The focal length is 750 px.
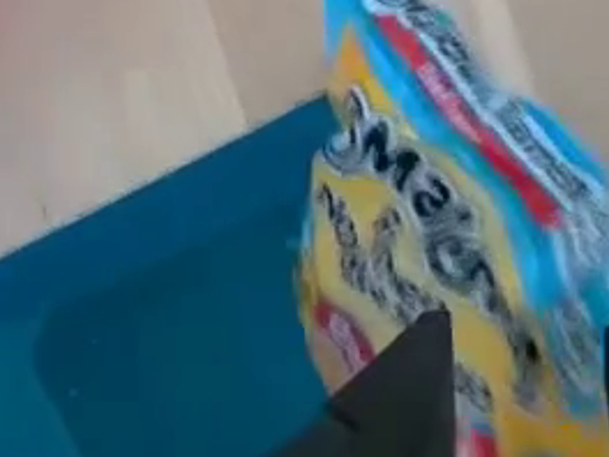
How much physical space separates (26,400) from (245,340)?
0.073 metres

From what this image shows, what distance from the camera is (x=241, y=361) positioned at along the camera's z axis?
0.855ft

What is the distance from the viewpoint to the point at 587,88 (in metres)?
0.233

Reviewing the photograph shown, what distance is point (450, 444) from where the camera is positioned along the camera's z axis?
0.096 metres

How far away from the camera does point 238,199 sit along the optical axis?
26.0 cm

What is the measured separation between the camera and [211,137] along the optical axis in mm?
262

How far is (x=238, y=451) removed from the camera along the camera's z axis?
261mm

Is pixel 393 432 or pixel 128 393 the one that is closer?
pixel 393 432

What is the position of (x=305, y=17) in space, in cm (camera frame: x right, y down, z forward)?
(0.1, -7.0, 25.4)

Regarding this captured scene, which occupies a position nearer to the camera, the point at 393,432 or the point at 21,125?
the point at 393,432

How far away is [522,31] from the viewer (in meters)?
0.237

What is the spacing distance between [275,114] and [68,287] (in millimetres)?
91

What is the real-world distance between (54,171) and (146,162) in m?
0.032

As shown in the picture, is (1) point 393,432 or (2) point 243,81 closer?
(1) point 393,432

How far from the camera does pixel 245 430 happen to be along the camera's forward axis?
260mm

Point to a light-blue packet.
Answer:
[460, 282]

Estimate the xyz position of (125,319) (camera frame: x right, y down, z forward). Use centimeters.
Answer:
(-5.7, 3.1, 26.9)

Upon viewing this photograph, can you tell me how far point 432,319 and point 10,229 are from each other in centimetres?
21.2
